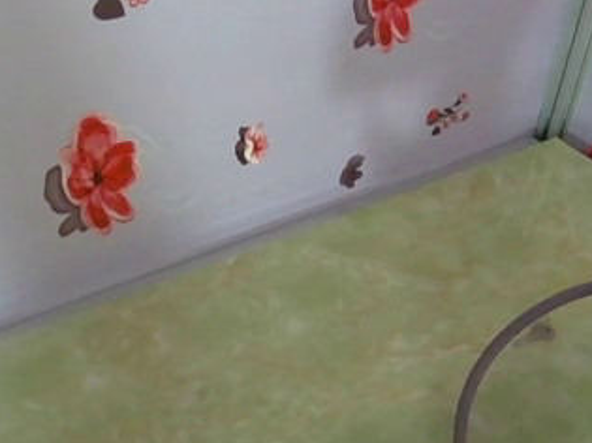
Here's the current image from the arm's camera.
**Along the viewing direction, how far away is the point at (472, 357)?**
64.9 cm from the camera.

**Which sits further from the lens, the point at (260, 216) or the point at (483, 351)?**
The point at (260, 216), I'd say.

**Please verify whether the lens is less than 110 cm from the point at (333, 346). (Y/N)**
Y

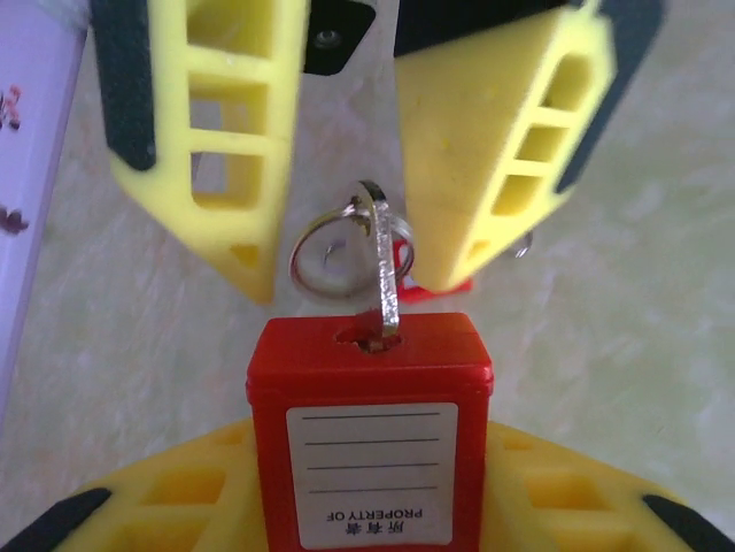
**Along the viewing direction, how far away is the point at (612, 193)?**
25.6 cm from the camera.

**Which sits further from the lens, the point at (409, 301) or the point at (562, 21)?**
The point at (409, 301), I'd say.

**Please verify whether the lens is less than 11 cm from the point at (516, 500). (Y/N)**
Y

